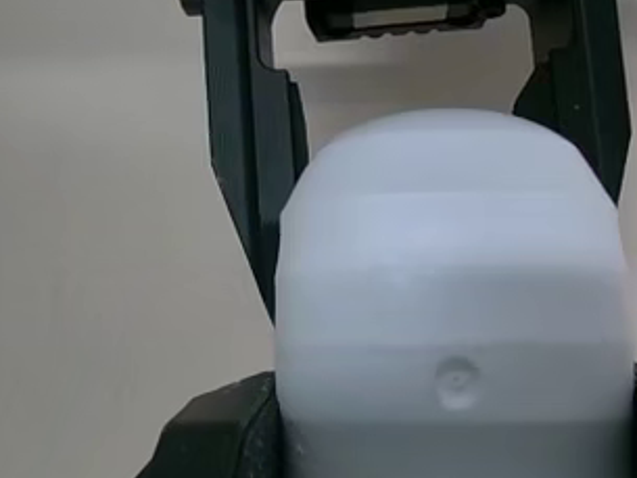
Seen from the camera, the soap case at (452, 439) lies at a depth of 82 mm.
The point at (473, 307) is at a depth of 83 mm.
The camera's distance to the point at (385, 13) is greater than its distance to the point at (262, 435) by 85 mm.
